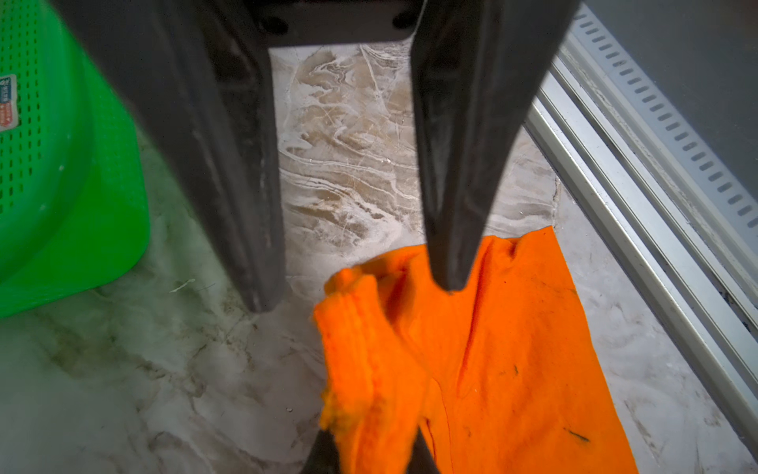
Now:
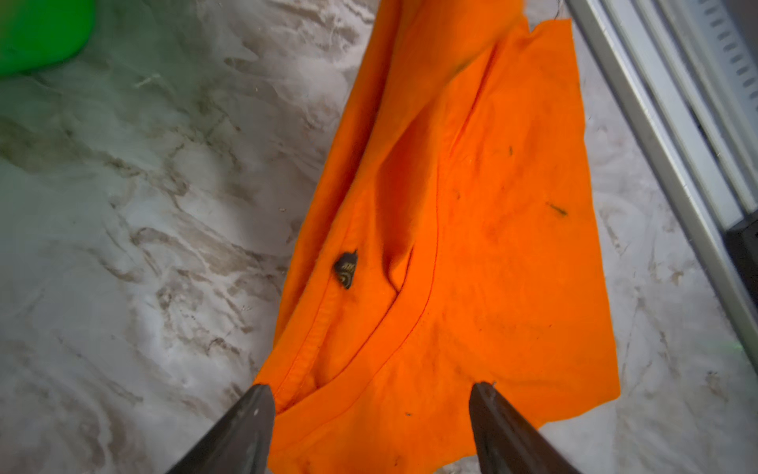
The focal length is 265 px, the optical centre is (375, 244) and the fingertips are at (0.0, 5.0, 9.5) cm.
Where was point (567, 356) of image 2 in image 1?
out of view
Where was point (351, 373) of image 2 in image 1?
out of view
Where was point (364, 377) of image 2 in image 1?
out of view
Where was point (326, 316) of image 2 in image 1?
out of view
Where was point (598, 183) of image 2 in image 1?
[618, 371]
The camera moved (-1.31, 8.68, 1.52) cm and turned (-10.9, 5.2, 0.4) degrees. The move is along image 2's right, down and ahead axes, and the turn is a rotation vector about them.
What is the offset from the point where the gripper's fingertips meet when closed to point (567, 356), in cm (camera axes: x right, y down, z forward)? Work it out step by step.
In image 1: out of view, so can't triangulate
Depth by eye ~ 17.4 cm
Right of the camera ~ 12.6 cm
Down from the camera ~ 6.9 cm
From the fingertips = (right, down, depth) - fingertips = (12.6, 6.9, 17.4) - (0.0, 5.0, 9.5) = (12.6, 1.9, 7.9) cm
Would the fingertips close on that exact spot? no
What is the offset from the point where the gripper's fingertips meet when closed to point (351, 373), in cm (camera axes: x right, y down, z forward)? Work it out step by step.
In image 1: out of view, so can't triangulate
Depth by eye ~ 15.2 cm
Right of the camera ~ -1.3 cm
Down from the camera ~ 6.9 cm
From the fingertips = (right, down, depth) - fingertips = (-1.3, 6.9, 15.2) - (0.0, 5.0, 9.5) = (-1.3, 1.9, 5.7) cm
Would the fingertips close on that exact spot? no
